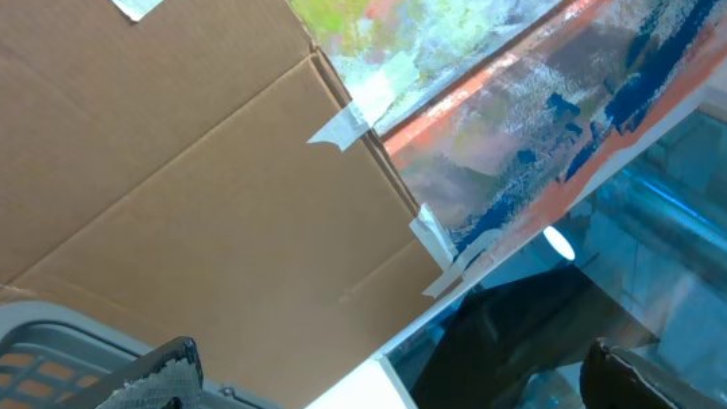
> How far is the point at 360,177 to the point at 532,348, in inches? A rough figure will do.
26 in
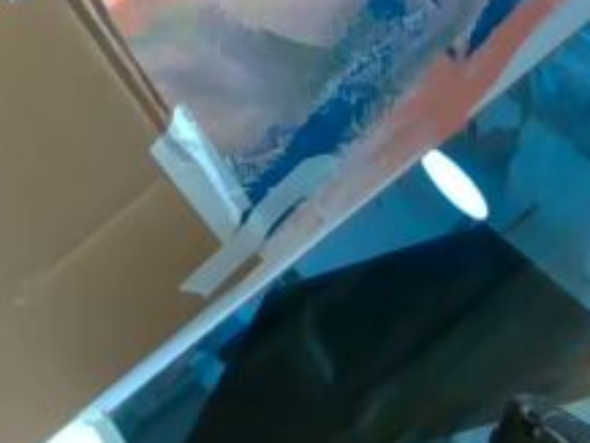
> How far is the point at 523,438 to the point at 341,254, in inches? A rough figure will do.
36 in
